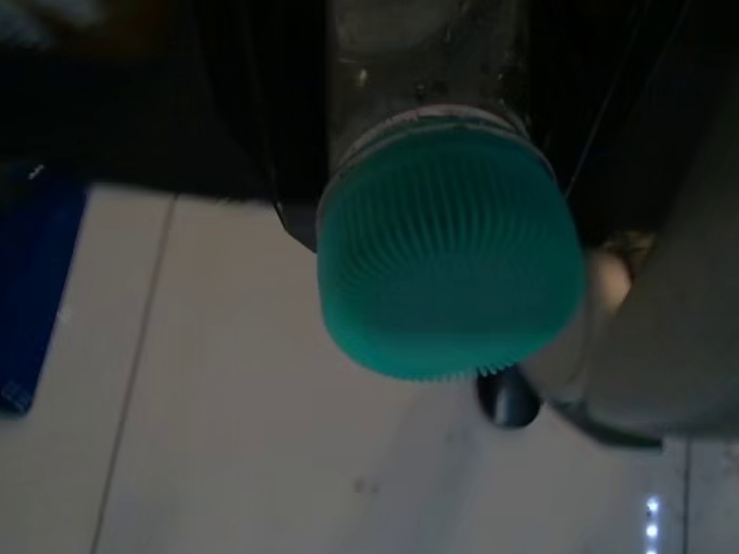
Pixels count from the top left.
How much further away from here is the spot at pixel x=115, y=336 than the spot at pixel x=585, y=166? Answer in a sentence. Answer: The gap is 53.5 cm.
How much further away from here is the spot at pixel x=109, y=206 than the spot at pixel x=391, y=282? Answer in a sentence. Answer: The gap is 57.9 cm.
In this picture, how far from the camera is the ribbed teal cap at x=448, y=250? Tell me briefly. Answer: 6.2 cm, roughly.
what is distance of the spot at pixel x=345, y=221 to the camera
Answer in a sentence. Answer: The camera is 6.6 cm from the spot at pixel x=345, y=221.
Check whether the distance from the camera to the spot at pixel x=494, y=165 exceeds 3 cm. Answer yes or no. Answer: yes
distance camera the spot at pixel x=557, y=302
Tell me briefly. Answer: Roughly 6.6 cm.
